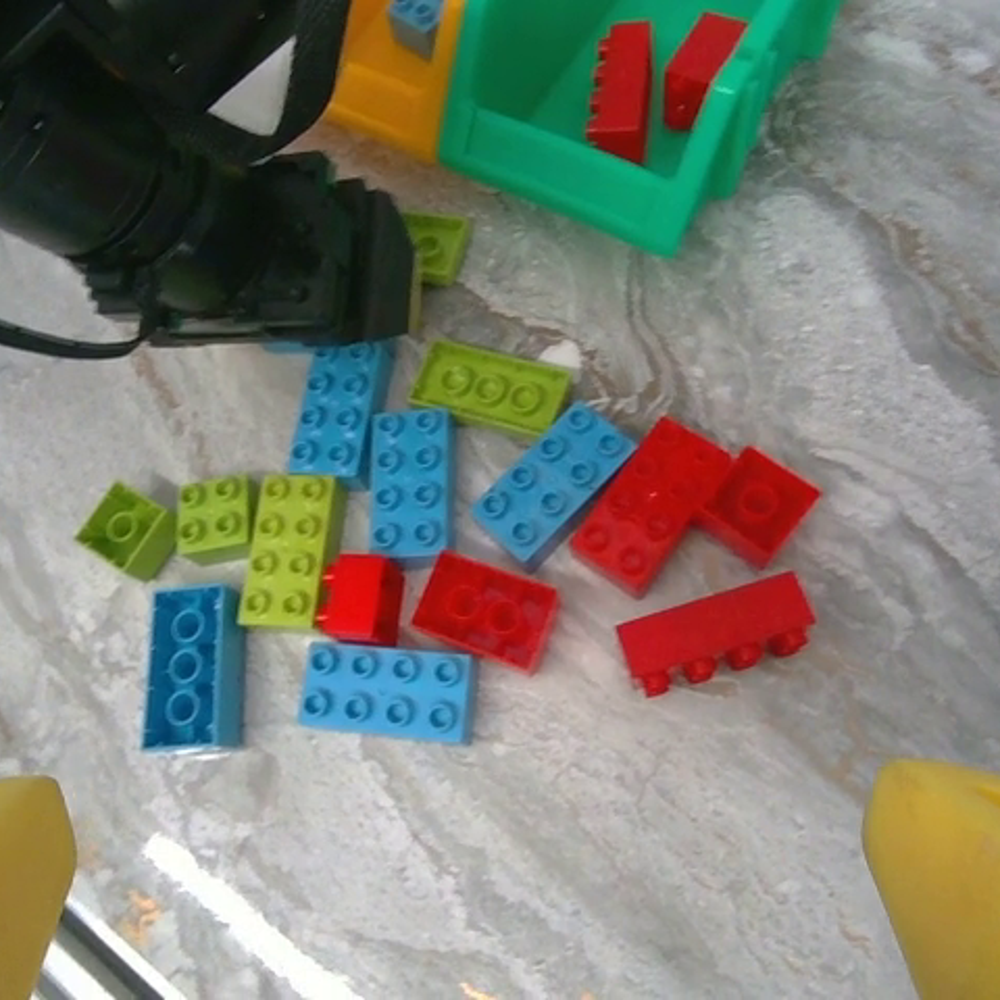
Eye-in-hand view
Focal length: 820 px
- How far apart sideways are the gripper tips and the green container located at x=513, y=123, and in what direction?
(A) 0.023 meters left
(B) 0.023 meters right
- (B) 0.023 meters right
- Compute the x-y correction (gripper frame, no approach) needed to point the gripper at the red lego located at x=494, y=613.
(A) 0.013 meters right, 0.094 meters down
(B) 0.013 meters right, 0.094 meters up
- (A) 0.013 meters right, 0.094 meters down
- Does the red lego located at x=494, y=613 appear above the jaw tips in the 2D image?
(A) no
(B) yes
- (B) yes
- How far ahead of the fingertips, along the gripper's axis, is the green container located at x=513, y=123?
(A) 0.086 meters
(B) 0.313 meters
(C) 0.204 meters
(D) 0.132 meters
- (B) 0.313 meters
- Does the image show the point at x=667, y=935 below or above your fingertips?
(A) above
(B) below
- (B) below
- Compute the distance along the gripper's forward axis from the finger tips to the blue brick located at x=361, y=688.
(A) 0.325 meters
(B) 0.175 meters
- (B) 0.175 meters
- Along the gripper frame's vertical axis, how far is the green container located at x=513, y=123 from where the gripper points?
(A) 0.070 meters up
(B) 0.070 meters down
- (A) 0.070 meters up
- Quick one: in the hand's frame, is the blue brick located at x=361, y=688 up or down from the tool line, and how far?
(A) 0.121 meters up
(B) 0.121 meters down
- (B) 0.121 meters down
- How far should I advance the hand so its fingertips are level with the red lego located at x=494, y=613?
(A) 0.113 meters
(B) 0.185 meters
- (B) 0.185 meters
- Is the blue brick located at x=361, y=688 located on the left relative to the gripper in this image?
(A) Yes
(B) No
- (A) Yes
